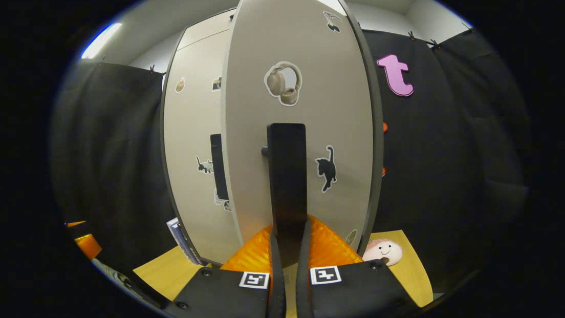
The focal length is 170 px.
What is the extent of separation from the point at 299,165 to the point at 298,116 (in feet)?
0.163

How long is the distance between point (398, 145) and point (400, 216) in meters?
0.406

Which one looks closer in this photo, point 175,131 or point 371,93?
point 371,93

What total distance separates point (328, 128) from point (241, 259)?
0.465 ft

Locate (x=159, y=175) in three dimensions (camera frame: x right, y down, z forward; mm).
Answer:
(-705, 109, 744)

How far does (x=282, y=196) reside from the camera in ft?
0.342

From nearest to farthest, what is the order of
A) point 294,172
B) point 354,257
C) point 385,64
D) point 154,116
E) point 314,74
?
1. point 354,257
2. point 294,172
3. point 314,74
4. point 385,64
5. point 154,116

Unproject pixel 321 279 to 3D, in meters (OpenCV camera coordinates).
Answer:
(0.018, 0.065, 0.056)

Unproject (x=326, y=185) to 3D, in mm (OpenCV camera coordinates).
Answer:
(42, 29, 153)

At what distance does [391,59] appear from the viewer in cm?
49.2

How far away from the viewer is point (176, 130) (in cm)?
22.2

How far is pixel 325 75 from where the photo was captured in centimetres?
14.3

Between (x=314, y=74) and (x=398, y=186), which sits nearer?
(x=314, y=74)

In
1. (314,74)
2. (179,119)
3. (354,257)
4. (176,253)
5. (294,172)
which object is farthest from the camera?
(176,253)

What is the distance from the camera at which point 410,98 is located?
0.510m

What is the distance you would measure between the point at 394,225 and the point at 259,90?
89.9 centimetres

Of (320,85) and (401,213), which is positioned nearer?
(320,85)

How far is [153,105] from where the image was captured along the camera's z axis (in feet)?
2.345

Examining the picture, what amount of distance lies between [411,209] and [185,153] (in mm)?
919

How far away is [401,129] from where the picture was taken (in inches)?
21.90

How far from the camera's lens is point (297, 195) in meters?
0.109

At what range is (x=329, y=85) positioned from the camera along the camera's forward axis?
146 millimetres

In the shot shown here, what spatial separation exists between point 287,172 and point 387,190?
0.717 m
